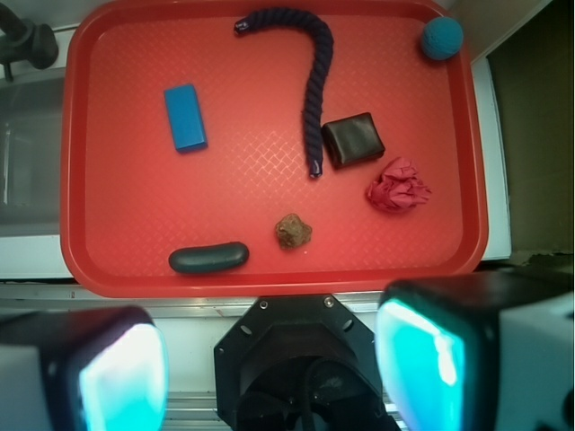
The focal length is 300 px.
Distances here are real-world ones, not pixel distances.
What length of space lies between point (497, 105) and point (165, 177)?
36.0 cm

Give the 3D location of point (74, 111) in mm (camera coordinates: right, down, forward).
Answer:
(-197, -107, 280)

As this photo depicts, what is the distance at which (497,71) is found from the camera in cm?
29.5

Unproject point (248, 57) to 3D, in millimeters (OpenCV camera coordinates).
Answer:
(-25, -167, 300)

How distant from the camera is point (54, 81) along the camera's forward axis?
0.978 ft

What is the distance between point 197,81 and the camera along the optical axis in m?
0.297

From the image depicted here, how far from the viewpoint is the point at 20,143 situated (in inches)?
11.58

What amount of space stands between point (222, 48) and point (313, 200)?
184mm

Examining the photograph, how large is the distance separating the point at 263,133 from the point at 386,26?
0.179m

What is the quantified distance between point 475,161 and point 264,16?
0.256m

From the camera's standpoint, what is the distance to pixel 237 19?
0.300m

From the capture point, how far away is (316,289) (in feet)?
0.880

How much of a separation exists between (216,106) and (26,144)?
8.19 inches

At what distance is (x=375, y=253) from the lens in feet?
0.942

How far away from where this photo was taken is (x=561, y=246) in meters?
0.245

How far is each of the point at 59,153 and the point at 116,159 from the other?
65mm

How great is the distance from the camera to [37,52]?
28.2 cm

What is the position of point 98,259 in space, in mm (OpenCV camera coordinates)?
(-170, 38, 282)
